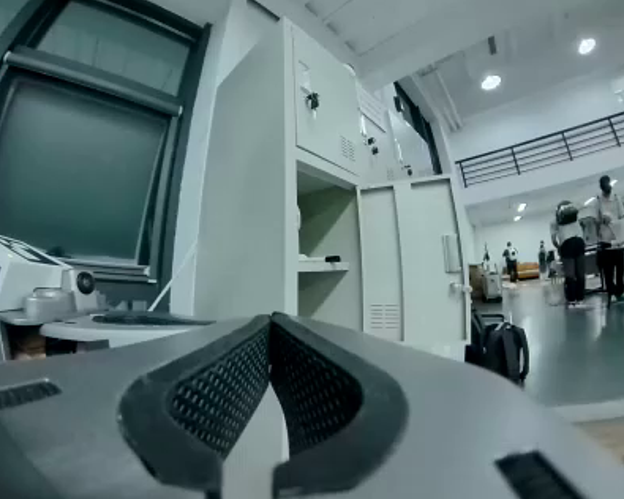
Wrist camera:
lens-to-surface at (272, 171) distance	0.47 metres
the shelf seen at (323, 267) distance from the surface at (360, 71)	1.93 metres
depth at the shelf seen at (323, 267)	0.60 metres
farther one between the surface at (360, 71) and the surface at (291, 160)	the surface at (360, 71)
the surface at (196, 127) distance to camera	0.85 metres
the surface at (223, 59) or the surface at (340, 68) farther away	the surface at (223, 59)
